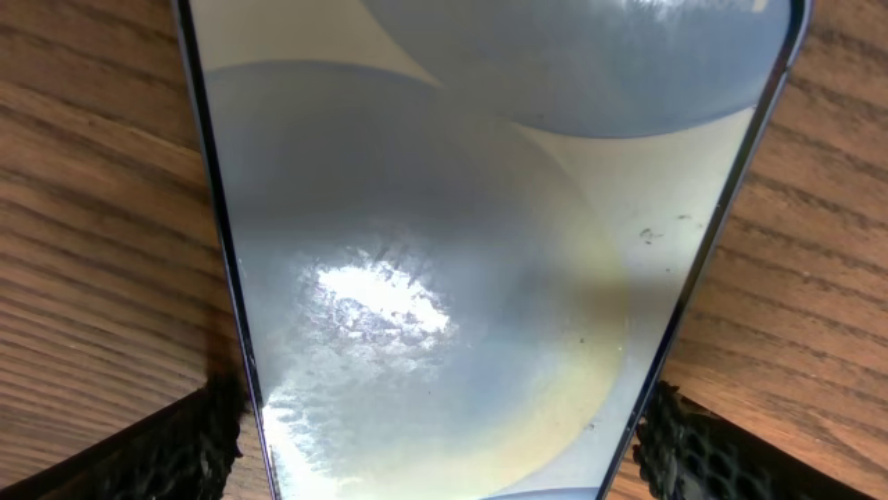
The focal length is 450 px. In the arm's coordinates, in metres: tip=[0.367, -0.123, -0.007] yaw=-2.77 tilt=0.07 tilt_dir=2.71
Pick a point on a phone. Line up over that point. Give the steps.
Phone: at (476, 154)
Where the gripper would land: (440, 410)
Offset right in the image ~ 0.004 m
Offset up in the image ~ 0.055 m
Image right, in the arm's axes = (cos(yaw), sin(yaw)) = (cos(-2.77), sin(-2.77)) = (-0.932, -0.363)
Image up, in the arm's axes = (-sin(yaw), cos(yaw)) = (0.363, -0.932)
Move = offset right * image right + offset up * image up = 0.004 * (-0.932, -0.363) + 0.055 * (0.363, -0.932) = (0.016, -0.053) m
Goal = tip + move = (0.367, -0.123) + (0.016, -0.053) = (0.383, -0.176) m
Distance to move = sqrt(0.016**2 + (-0.053)**2) = 0.055 m
Lined up already (within 0.02 m)? 0.055 >= 0.02, so no
